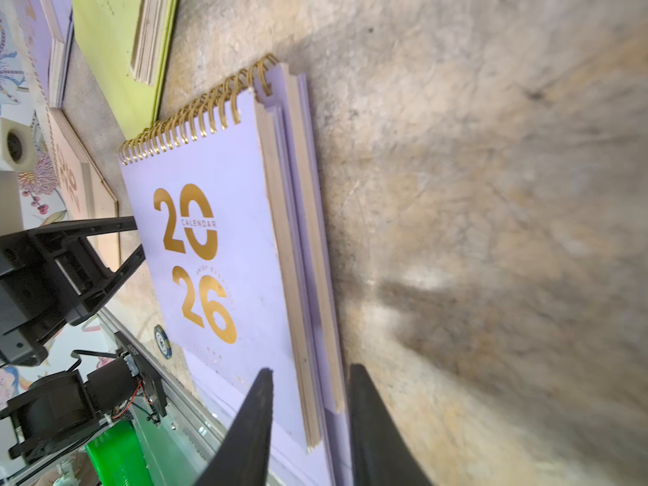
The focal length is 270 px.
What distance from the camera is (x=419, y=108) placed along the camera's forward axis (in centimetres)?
8.2

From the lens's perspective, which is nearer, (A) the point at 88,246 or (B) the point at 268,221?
(B) the point at 268,221

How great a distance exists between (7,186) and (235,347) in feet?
0.641

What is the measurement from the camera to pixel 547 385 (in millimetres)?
84

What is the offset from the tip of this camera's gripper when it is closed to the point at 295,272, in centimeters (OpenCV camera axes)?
(-0.5, -3.7, 0.9)

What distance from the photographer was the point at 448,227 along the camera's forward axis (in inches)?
3.44

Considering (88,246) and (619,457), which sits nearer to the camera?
(619,457)

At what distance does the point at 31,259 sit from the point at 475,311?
242 millimetres

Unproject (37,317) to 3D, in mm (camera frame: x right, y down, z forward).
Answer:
(-183, 44, 161)

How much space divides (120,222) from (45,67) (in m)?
0.270

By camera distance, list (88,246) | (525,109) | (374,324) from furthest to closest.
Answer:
(88,246)
(374,324)
(525,109)

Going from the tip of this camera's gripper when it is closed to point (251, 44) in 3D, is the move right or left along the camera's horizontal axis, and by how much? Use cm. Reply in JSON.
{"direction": "left", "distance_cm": 2.5}

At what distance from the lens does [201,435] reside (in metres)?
0.333

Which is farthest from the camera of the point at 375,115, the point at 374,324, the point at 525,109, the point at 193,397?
the point at 193,397

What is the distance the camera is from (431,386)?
4.23 inches

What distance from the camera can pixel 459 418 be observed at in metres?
0.104

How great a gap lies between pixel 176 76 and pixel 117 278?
0.143 metres

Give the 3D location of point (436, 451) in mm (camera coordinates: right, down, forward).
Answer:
(44, 77, 115)

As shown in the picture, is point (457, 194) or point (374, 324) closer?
point (457, 194)

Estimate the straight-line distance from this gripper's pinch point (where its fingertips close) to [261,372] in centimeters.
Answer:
1.7

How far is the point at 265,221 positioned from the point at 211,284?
0.207ft

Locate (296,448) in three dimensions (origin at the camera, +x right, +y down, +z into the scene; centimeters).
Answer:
(-1.6, 10.5, 15.3)

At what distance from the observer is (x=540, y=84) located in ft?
0.217

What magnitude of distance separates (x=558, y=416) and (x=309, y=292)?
8.3 centimetres

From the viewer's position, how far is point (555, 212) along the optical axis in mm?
72

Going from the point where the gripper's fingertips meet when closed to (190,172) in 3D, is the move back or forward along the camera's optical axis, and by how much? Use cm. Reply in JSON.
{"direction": "forward", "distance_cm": 2.5}

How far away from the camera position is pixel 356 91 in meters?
0.092
